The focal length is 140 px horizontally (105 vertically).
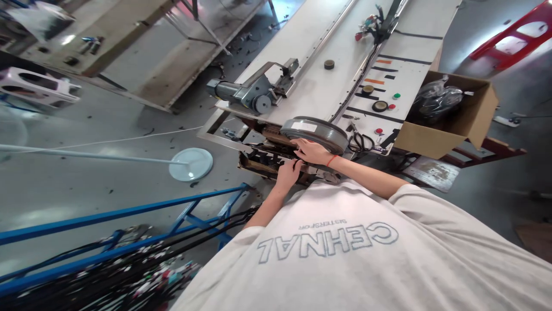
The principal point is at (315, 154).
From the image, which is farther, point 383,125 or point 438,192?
point 438,192

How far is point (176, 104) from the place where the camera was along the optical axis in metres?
1.731

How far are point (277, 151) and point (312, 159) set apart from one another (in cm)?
66.8

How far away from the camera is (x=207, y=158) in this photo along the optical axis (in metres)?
1.537

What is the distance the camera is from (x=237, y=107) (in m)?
0.637

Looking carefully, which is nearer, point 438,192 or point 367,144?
point 367,144

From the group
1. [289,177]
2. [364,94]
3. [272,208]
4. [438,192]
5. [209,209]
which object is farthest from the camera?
[209,209]

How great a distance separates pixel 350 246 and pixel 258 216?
0.285 m

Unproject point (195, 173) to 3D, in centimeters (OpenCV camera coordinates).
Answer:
(-134.9, 28.7, 153.5)

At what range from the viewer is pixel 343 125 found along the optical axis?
555 millimetres

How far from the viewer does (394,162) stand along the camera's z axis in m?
1.322

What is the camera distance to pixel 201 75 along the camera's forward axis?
67.85 inches

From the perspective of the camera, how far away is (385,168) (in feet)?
4.483

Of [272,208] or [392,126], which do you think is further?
[392,126]

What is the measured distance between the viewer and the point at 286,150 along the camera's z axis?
3.306ft

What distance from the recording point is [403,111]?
0.554m

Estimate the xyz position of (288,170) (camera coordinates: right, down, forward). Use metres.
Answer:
(-0.084, 0.069, 0.425)

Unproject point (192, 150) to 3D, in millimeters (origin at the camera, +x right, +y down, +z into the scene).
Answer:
(-1492, -59, 1651)

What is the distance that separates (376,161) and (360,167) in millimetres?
1053

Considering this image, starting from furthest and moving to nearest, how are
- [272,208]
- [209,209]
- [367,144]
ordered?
[209,209] > [367,144] > [272,208]

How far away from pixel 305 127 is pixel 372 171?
228 mm

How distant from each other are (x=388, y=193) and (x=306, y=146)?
0.265 meters

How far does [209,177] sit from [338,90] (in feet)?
5.740
